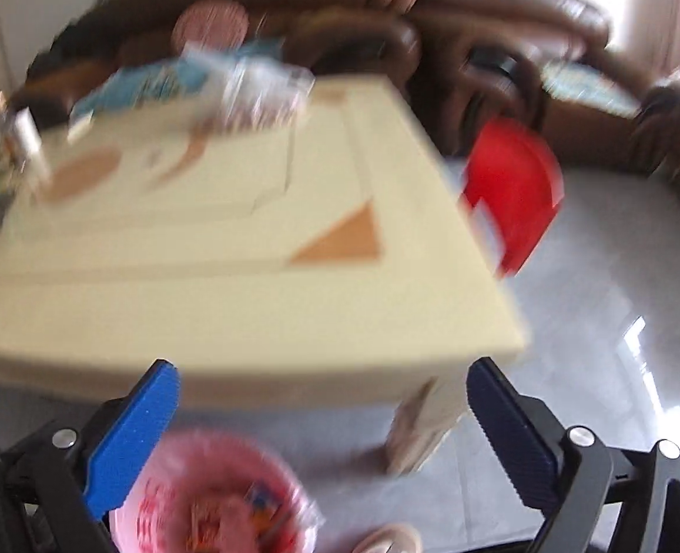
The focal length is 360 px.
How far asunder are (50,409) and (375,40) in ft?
4.882

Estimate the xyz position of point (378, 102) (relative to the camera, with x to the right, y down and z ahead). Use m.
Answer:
(0.084, -0.361, 0.690)

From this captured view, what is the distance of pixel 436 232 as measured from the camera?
0.387 meters

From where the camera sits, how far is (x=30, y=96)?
982 millimetres

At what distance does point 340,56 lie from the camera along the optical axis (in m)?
1.082

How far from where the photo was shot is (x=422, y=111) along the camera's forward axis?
1.414 meters

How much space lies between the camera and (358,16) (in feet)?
3.361

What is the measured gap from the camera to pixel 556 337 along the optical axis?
0.809 metres

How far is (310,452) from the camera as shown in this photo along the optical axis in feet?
2.131

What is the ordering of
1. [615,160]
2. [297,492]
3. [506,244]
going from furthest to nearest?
[615,160], [506,244], [297,492]

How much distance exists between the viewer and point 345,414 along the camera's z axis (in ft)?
2.321

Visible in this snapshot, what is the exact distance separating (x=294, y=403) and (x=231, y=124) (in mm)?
494

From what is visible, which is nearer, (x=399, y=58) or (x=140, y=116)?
(x=140, y=116)

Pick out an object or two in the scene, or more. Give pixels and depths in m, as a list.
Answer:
- brown leather sofa (385, 17): 1.062 m
- red plastic chair (515, 199): 0.526 m

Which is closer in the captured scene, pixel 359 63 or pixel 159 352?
pixel 159 352

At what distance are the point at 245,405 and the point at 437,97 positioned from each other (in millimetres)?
1349

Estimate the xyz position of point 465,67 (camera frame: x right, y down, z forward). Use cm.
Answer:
(47.2, -76.0, 111.2)

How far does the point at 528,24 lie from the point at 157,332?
2.159 metres
